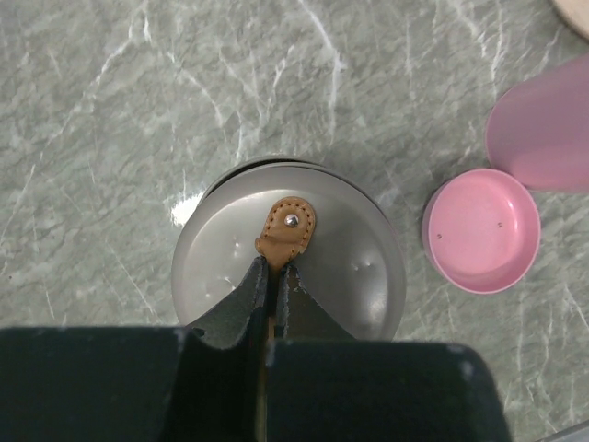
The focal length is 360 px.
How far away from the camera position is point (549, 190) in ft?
1.018

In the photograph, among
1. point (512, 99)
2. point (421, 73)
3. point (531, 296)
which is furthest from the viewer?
point (531, 296)

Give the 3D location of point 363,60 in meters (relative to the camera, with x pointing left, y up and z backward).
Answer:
(-0.066, 0.152, -0.335)

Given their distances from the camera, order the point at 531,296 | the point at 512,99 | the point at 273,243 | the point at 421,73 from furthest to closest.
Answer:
the point at 531,296, the point at 421,73, the point at 512,99, the point at 273,243

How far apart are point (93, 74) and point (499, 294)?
0.454 meters

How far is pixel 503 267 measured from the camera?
1.127ft

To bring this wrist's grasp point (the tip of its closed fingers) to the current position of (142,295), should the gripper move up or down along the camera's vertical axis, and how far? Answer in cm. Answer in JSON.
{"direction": "down", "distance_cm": 5.6}

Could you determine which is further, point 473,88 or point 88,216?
point 88,216

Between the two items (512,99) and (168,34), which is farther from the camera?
(168,34)

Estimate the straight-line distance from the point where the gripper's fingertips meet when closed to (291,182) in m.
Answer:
0.035

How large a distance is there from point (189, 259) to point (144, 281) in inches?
9.57

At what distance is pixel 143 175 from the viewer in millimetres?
354

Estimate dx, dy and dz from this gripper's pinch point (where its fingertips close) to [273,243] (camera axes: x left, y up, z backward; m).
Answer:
(0.002, 0.010, 0.007)

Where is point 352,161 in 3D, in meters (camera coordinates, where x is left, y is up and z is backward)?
(-0.057, 0.059, -0.347)

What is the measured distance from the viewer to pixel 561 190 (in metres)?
0.294

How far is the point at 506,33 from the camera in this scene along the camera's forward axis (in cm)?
32.9

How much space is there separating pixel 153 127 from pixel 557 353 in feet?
1.528

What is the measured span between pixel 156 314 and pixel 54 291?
11.0 cm

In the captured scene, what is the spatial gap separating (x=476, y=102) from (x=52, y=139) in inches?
16.20

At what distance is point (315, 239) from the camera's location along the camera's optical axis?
0.497 ft

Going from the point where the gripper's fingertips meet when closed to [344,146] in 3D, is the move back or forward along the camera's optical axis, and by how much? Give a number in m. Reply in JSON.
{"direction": "forward", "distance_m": 0.196}

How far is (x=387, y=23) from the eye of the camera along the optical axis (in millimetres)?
330

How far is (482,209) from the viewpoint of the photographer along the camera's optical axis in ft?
1.128

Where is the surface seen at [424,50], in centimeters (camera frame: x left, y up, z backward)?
(-12.2, 16.1, -33.2)

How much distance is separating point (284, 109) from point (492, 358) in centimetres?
32.9

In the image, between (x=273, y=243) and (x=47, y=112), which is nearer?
(x=273, y=243)

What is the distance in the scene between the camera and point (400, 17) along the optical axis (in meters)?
0.329
